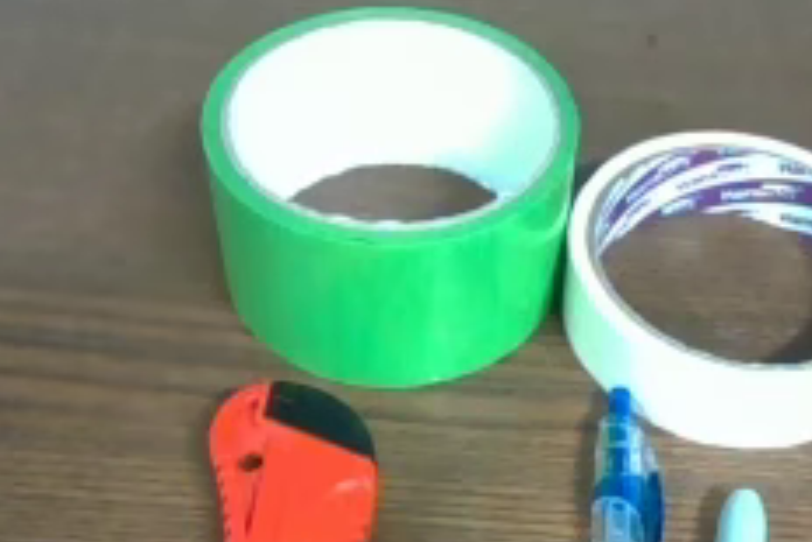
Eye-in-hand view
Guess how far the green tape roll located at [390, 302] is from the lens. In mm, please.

About 257 mm.

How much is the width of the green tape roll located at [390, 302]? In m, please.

About 0.080 m.

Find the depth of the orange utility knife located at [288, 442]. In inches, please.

About 9.8 in.

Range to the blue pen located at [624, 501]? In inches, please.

About 10.0 in.

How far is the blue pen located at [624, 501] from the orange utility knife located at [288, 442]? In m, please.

About 0.075 m.

